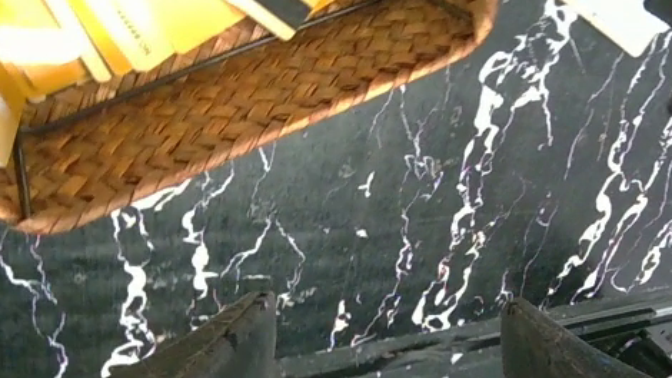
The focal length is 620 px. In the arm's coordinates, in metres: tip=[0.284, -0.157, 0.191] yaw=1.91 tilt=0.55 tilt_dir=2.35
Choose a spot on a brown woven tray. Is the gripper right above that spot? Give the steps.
Brown woven tray: at (163, 135)
Where the gripper would land: (242, 122)
Gap right in the image ≈ -0.027 m
Gap up in the image ≈ -0.006 m
Image right, in the arm's axes = (cos(yaw), sin(yaw)) = (cos(1.91), sin(1.91)) = (-0.333, 0.943)
Image up, in the arm's axes = (-sin(yaw), cos(yaw)) = (-0.943, -0.333)
Move = gap right * image right + gap up * image up = -0.027 * (-0.333, 0.943) + (-0.006) * (-0.943, -0.333) = (0.015, -0.023) m
New position = tip + move = (0.284, -0.157) + (0.015, -0.023) = (0.299, -0.180) m
Distance to move = sqrt(0.015^2 + (-0.023)^2) = 0.027 m
Lined up (within 0.02 m)? 0.027 >= 0.02, so no
